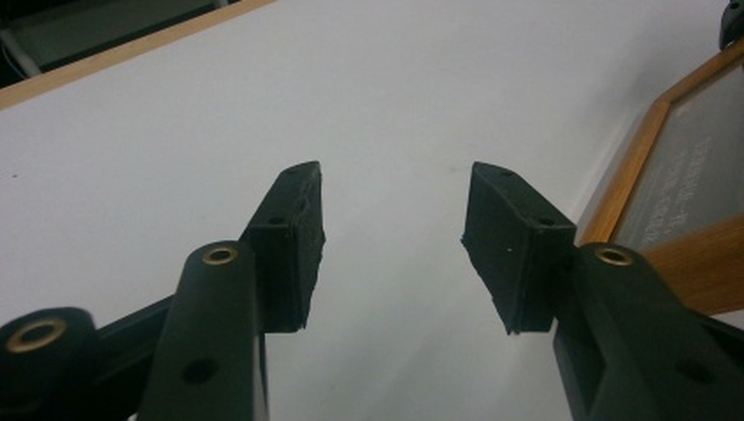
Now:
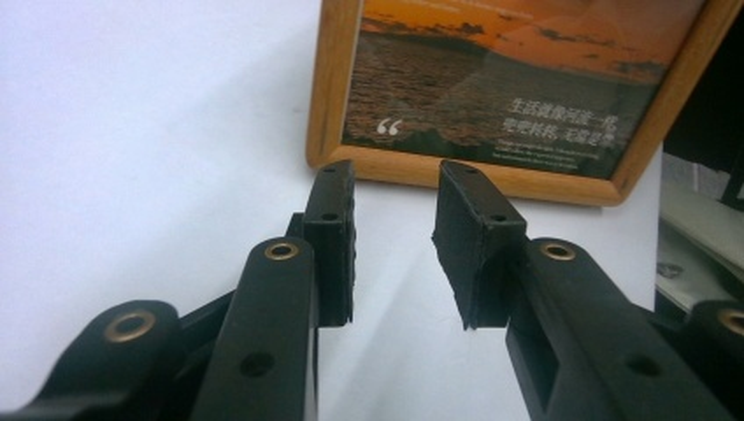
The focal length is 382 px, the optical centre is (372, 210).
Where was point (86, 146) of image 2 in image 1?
hidden
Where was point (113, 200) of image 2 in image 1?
hidden
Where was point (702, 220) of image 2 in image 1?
out of view
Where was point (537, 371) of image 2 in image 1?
on the gripper
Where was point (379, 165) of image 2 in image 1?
hidden
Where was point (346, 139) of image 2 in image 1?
hidden
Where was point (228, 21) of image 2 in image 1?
[383, 97]
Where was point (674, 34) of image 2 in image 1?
out of view
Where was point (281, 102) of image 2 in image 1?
[435, 163]
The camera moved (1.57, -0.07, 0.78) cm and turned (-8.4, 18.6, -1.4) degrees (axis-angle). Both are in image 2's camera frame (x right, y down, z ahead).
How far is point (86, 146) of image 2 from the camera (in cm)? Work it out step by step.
Same point in image 1: hidden, so can't triangulate
Depth by eye ≈ 16.5 cm
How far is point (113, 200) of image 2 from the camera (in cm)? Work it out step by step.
Same point in image 1: hidden, so can't triangulate
Depth by eye ≈ 15.3 cm
